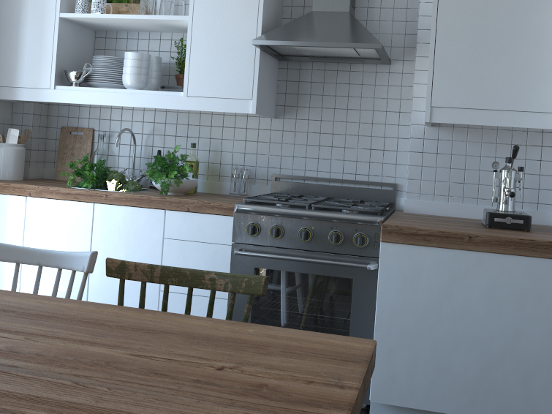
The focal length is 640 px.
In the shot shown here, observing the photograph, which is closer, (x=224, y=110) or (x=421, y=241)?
(x=421, y=241)

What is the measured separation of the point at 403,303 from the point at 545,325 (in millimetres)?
551

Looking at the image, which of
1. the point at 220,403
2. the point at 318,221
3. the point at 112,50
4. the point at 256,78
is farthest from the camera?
the point at 112,50

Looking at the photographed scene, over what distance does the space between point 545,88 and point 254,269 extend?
5.04ft

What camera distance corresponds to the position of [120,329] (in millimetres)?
1541

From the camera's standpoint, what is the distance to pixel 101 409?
1.10 meters

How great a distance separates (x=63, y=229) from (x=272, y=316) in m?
1.24

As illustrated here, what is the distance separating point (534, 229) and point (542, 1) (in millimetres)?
1021

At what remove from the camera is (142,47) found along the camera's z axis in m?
3.80

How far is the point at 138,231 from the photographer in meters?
3.33

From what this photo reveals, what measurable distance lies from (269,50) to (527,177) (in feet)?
4.79

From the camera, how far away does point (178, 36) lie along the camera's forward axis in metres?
3.74

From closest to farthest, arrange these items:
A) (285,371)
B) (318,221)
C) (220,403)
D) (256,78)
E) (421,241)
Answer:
(220,403) → (285,371) → (421,241) → (318,221) → (256,78)

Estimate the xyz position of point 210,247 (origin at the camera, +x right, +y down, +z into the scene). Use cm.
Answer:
(-32, 20, 323)

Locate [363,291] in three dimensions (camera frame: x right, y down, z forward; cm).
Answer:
(39, 37, 290)

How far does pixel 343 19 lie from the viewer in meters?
3.20

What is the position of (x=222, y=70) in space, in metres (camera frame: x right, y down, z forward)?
(-0.28, -0.70, 3.29)

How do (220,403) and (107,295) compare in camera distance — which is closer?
(220,403)

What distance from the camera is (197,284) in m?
1.79

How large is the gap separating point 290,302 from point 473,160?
1170 millimetres

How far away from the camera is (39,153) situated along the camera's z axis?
3.96m

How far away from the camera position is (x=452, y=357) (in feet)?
8.67

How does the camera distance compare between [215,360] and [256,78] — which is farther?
[256,78]
